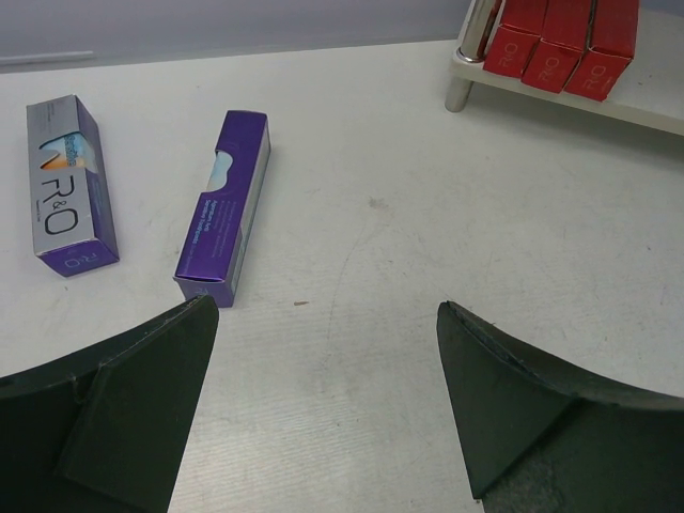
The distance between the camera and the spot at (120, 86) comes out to 19.2 inches.
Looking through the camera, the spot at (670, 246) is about 15.9 inches away.
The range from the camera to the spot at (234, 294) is 14.0 inches.
